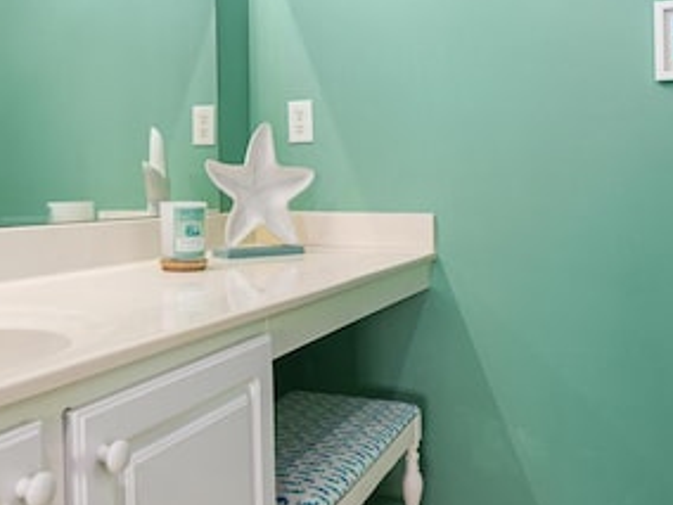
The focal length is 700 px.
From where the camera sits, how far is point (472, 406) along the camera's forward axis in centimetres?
184

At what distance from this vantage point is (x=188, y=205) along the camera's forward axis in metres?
1.48

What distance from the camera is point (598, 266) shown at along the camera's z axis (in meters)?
1.66

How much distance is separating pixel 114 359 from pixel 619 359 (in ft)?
4.18

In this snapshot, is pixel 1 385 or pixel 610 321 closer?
pixel 1 385

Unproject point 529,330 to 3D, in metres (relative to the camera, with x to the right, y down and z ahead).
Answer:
(0.48, 0.19, 1.76)

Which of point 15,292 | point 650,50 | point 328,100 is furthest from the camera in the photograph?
point 328,100

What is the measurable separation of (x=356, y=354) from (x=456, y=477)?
0.40 meters

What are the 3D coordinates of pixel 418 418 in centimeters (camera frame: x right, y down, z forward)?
(20, 40, 174)

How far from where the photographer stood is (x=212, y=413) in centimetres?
99

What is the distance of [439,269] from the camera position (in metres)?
1.83

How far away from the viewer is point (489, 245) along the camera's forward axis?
1.77m

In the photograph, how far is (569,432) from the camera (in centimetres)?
175

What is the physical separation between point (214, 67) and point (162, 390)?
119 centimetres

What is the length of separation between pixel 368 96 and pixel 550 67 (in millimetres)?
475

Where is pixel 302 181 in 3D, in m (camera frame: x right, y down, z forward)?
(-0.09, -0.18, 1.77)

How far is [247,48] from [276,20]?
0.12 metres

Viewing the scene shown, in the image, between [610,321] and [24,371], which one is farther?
[610,321]

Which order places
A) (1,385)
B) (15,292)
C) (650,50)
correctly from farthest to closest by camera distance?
(650,50) → (15,292) → (1,385)

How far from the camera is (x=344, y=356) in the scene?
1.97 m

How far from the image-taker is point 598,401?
171cm

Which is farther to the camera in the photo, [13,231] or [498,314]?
[498,314]

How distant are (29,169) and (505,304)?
3.74 ft
